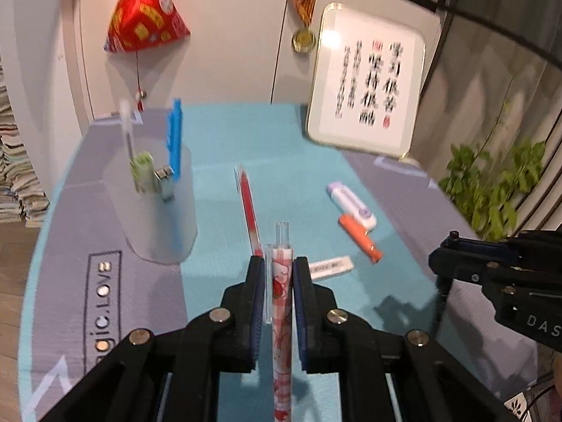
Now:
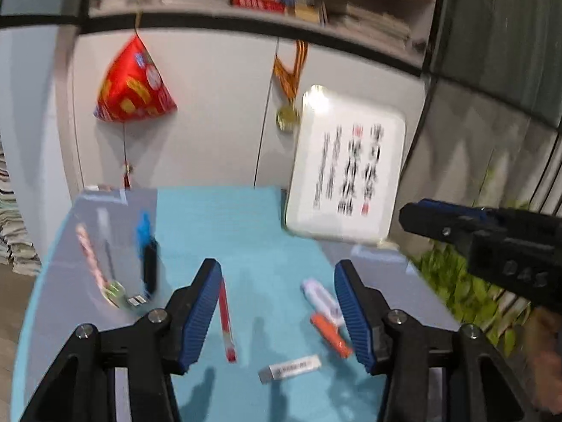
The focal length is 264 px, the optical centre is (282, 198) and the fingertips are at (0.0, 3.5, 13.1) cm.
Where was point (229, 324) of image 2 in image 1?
[255, 224]
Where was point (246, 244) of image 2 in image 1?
[269, 152]
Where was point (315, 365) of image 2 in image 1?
[347, 267]
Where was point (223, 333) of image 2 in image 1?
[249, 233]
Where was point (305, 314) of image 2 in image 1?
[332, 215]
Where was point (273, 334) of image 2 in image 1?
[300, 234]
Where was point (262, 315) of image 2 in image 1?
[289, 217]
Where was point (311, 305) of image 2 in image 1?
[338, 208]
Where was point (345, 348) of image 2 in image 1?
[375, 251]
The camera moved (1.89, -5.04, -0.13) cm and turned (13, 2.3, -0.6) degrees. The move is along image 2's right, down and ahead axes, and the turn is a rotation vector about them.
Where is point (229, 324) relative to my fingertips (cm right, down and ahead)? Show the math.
Match in image 1: (255, 224)
Lens distortion: too large to triangulate
Depth ≈ 26.8 cm
Right of the camera ≈ -5.9 cm
Down from the camera ≈ 14.2 cm
Offset = (right, down, depth) - fingertips = (-5.9, 14.2, 26.8) - (0.0, 3.5, 13.1) = (-5.9, 10.7, 13.7) cm
If I closed now, would that point be between the fingertips? no
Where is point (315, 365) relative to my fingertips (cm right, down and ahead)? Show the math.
Match in image 1: (347, 267)
Lens distortion: too large to triangulate
Depth ≈ 23.3 cm
Right of the camera ≈ 3.5 cm
Down from the camera ≈ 17.4 cm
Offset = (right, down, depth) - fingertips = (3.5, 17.4, 23.3) - (0.0, 3.5, 13.1) = (3.5, 13.9, 10.2) cm
If I closed now, would that point be between the fingertips? no
